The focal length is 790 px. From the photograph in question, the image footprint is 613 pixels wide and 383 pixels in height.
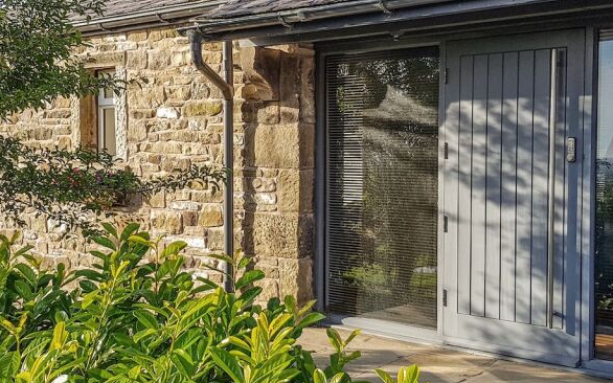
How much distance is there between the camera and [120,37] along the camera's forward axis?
859cm

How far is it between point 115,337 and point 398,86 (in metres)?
4.83

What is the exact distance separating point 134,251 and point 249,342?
903mm

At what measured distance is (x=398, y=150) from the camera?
6774mm

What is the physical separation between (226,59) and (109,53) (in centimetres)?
192

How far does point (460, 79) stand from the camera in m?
6.27

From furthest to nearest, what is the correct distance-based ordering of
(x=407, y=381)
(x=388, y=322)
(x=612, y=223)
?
(x=388, y=322) > (x=612, y=223) > (x=407, y=381)

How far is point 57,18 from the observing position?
12.8 ft

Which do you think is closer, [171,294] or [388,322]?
[171,294]

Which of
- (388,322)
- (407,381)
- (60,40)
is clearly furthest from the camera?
(388,322)

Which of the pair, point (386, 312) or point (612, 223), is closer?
point (612, 223)

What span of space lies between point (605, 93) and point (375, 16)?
1717 mm

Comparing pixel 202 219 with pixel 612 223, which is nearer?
pixel 612 223

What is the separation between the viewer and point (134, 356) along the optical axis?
213 centimetres

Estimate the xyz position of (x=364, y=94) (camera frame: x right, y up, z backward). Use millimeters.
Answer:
(515, 858, -6991)

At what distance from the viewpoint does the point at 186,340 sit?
215 cm

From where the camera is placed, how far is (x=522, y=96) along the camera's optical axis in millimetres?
5915

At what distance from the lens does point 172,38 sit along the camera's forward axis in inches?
318

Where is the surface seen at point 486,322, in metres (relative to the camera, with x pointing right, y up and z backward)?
(1.40, -1.02, -6.14)

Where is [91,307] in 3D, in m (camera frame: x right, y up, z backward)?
(-0.66, -0.35, -2.40)

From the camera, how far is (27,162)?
12.3 feet

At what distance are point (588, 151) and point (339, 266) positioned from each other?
8.36 ft

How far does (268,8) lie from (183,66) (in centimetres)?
200
